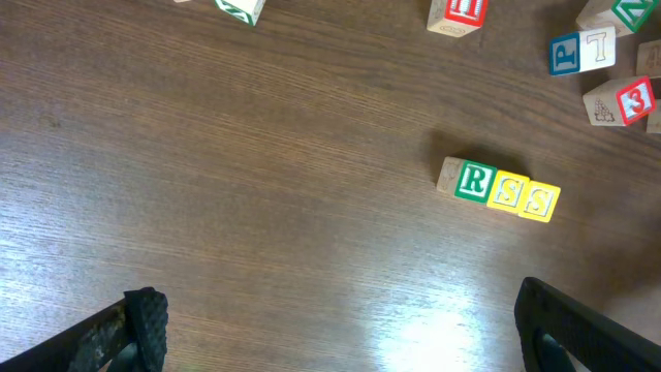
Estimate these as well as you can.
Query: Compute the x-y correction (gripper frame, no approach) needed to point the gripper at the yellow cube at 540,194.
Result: Move the gripper 17.1 centimetres right and 5.3 centimetres down.
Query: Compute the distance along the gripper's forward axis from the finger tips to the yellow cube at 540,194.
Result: Around 16.9 centimetres to go.
